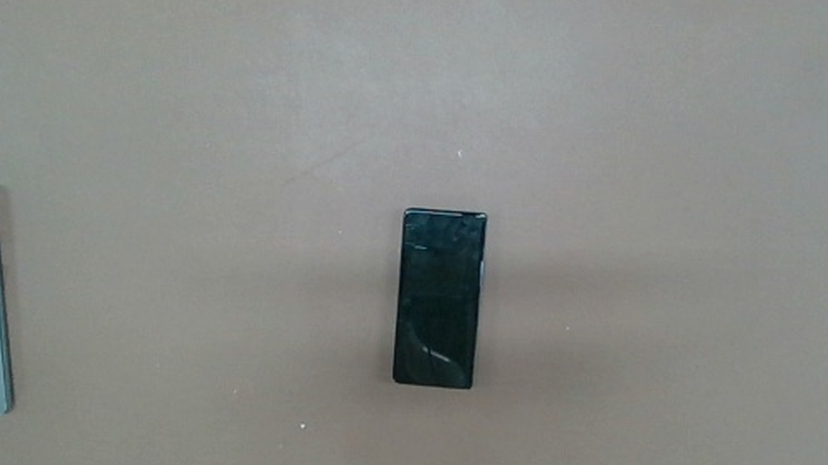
Q: the phone seen at (442, 249) how wide
Roughly is fine.
A: About 0.07 m.
Q: How long do you think the phone seen at (442, 249) is? Roughly is fine.
A: About 0.15 m.
